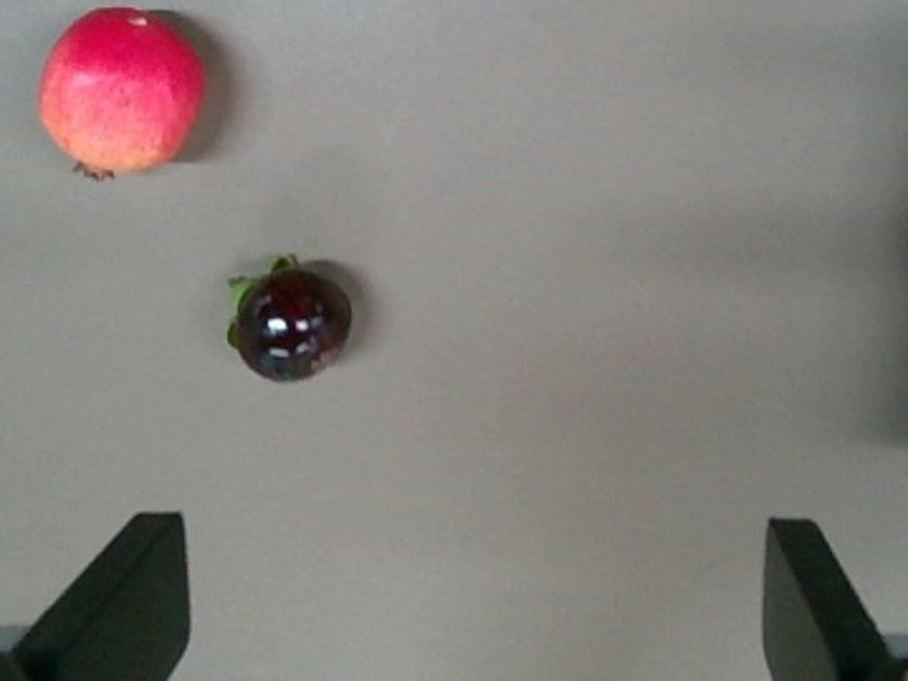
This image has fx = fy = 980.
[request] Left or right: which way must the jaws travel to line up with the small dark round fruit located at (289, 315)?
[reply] Left
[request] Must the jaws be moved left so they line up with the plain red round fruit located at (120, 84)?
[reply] Yes
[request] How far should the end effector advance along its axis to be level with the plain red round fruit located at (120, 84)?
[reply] Approximately 29.9 centimetres
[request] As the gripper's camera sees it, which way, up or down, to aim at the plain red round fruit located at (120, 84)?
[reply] Up
